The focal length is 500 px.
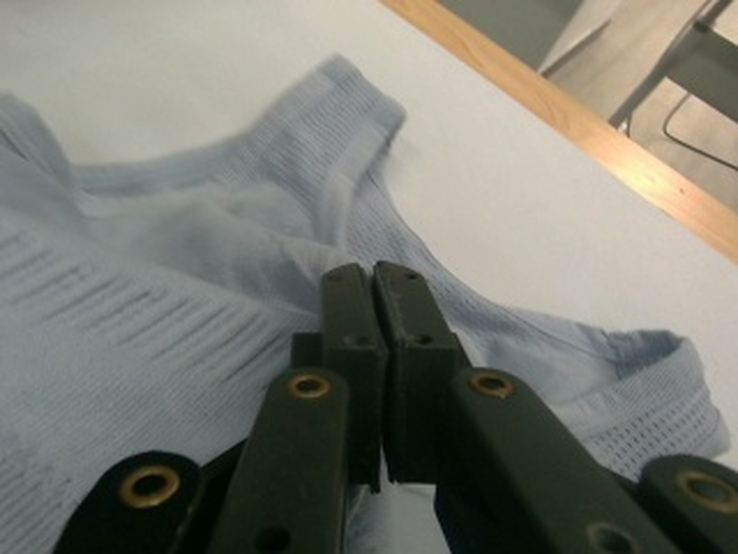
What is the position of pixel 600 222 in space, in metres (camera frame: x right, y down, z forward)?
(0.132, -0.031, 0.301)

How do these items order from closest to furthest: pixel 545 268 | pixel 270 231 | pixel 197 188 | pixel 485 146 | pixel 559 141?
1. pixel 270 231
2. pixel 197 188
3. pixel 545 268
4. pixel 485 146
5. pixel 559 141

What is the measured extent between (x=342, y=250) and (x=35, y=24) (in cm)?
20.2

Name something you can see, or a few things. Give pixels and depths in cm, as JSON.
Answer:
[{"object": "armhole", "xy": [330, 245], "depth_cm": 21.1}]

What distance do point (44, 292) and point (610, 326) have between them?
24.6cm

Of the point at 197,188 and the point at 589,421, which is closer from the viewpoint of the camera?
the point at 589,421

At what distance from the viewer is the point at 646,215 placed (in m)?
0.320

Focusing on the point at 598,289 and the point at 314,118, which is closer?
the point at 314,118

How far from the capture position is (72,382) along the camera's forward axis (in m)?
0.146

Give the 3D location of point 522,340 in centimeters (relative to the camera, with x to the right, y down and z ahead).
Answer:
(6.5, 2.7, 22.2)

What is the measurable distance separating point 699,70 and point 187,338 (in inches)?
64.40

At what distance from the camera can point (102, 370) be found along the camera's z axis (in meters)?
0.153

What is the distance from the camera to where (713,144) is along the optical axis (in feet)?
6.188

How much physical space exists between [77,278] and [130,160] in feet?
0.241

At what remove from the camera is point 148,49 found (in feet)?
0.850

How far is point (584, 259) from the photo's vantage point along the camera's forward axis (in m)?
0.278

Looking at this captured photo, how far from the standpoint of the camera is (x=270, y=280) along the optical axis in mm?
185

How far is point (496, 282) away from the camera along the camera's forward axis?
9.77 inches
